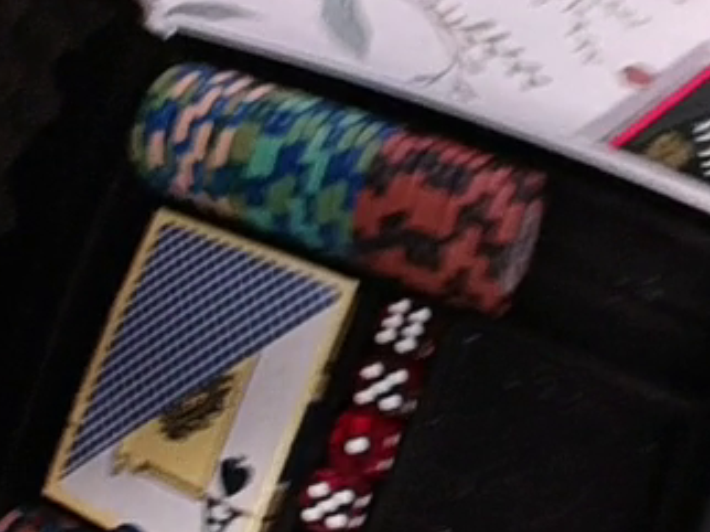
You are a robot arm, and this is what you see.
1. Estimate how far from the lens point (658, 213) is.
0.190 metres from the camera.
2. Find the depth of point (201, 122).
It's about 0.199 metres away.
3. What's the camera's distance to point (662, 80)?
0.223 metres or so.
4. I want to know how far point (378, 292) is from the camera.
Maybe 0.208 metres.
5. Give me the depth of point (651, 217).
Roughly 0.191 metres.
